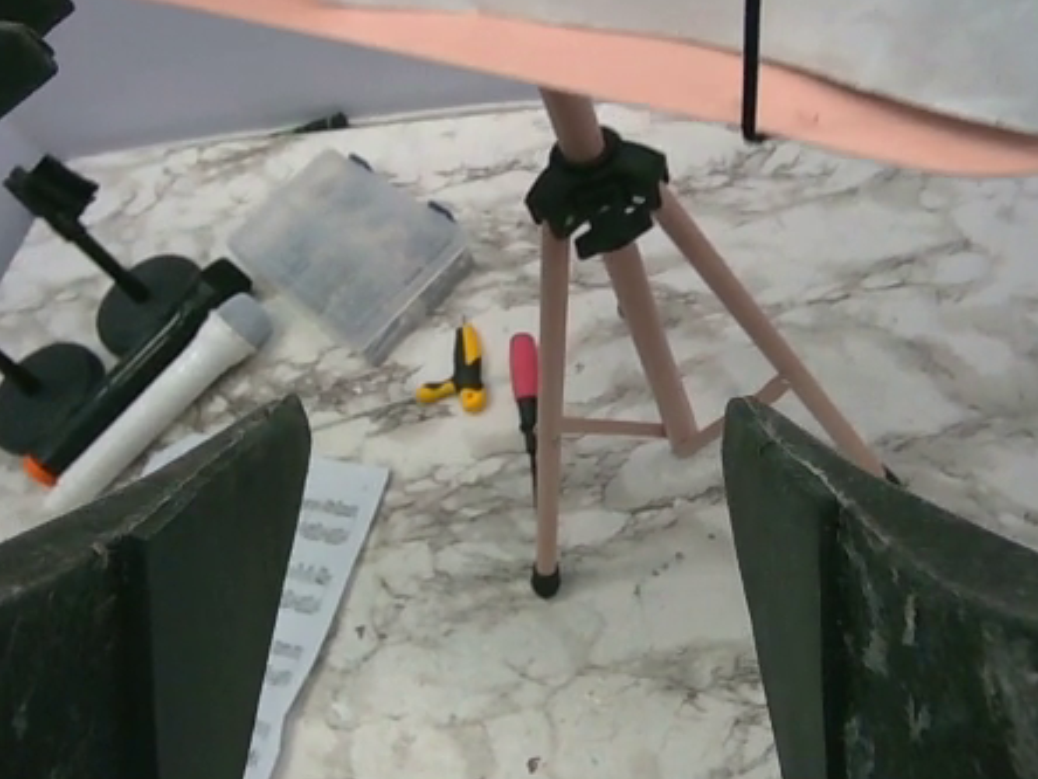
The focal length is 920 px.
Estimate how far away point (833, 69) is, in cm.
18.7
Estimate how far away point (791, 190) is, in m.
0.74
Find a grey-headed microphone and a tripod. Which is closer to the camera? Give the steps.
Grey-headed microphone: pixel (143, 415), depth: about 75.4 cm
Tripod: pixel (651, 328), depth: about 49.9 cm
Comparison: 49.9 < 75.4
Closer: tripod
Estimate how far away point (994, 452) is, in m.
0.58
